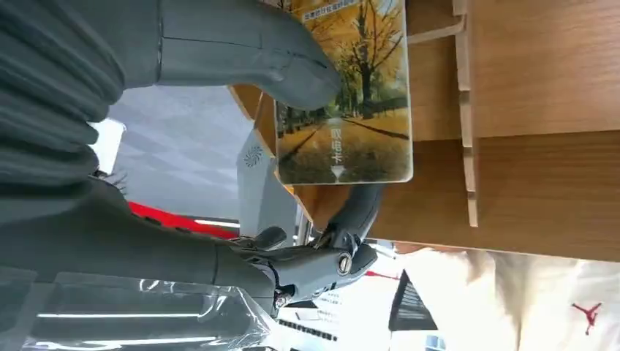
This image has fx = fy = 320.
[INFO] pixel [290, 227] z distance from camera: 122 cm.
